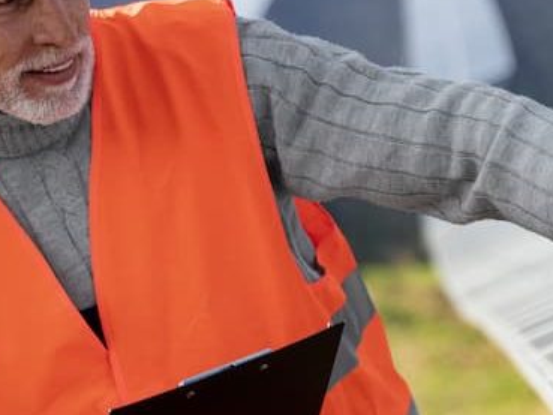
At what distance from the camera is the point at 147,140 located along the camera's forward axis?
9.31ft

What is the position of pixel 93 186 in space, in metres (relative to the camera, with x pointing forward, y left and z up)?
(2.78, 0.30, 0.03)

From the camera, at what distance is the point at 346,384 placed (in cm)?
281

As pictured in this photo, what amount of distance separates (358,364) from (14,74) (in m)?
0.74

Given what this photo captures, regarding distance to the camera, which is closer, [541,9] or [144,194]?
[144,194]

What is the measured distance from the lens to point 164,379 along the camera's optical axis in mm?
2704

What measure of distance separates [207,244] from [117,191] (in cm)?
18

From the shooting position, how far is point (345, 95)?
2763 millimetres

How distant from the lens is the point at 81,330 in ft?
8.87

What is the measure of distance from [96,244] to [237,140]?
284 millimetres

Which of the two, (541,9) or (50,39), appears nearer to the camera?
(50,39)

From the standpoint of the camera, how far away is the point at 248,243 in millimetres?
2741

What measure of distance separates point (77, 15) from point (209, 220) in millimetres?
408

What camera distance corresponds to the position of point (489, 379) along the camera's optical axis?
12.9 m

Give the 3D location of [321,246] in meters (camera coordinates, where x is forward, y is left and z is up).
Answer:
(2.96, -0.08, -0.07)

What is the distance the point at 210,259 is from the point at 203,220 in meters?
0.07

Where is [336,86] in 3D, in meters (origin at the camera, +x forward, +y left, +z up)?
(2.78, -0.09, 0.19)

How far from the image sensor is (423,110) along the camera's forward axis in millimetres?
2674

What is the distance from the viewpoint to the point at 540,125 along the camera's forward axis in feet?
8.49

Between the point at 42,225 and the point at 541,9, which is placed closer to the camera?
the point at 42,225

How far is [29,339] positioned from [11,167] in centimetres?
32
